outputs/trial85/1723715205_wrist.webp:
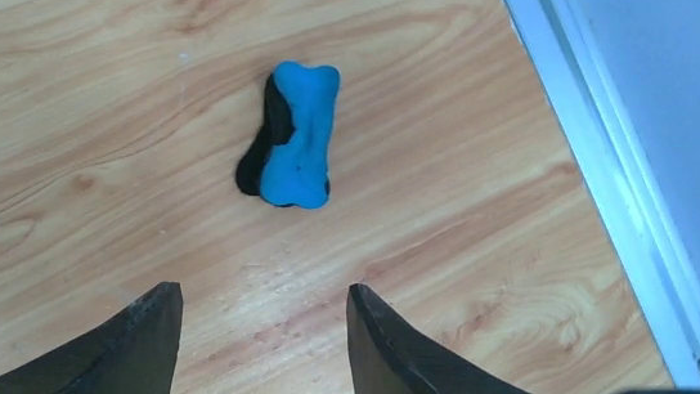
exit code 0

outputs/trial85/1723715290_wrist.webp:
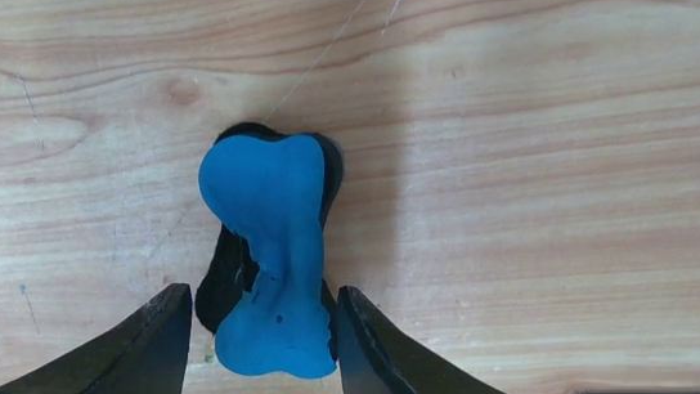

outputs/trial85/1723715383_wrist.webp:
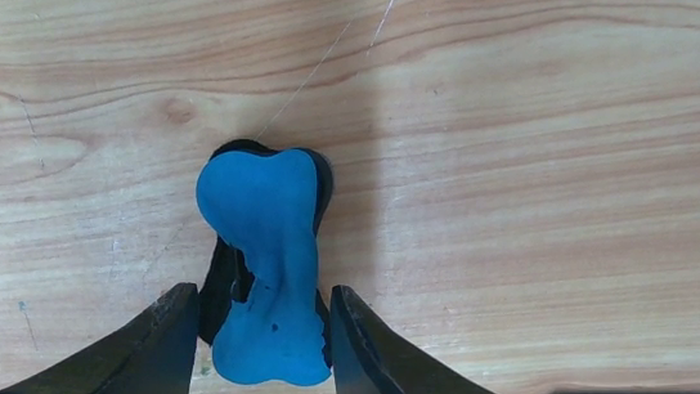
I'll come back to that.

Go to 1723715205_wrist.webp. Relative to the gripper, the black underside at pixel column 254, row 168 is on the left.
